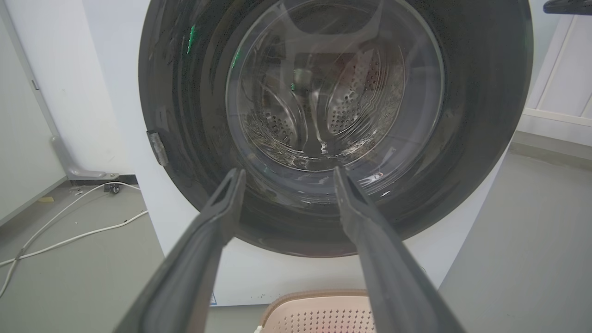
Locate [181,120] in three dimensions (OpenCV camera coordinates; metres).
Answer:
(-0.146, -0.051, 0.292)

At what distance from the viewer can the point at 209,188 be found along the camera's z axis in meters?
0.338

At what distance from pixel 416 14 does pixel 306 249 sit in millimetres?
381

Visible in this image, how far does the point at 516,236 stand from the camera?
74.9 cm

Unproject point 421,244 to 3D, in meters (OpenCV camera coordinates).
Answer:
(0.265, 0.176, 0.465)

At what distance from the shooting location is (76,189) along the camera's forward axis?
1008 mm

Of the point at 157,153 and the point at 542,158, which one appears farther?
the point at 542,158

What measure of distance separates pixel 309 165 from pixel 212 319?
43.8 centimetres

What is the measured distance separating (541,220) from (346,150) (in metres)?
0.965

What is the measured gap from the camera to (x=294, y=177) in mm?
406

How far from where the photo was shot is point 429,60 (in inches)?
12.21

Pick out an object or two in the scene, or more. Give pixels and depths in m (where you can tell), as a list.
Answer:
- clear glass bowl [333,93]
- washing machine door [481,115]: 0.305 m

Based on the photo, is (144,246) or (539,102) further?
(539,102)

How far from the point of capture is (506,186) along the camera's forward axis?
3.303 ft

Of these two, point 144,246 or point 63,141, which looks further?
point 63,141

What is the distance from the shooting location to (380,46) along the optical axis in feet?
1.050

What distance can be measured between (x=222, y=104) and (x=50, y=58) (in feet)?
3.145

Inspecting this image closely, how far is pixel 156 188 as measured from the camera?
0.366 meters
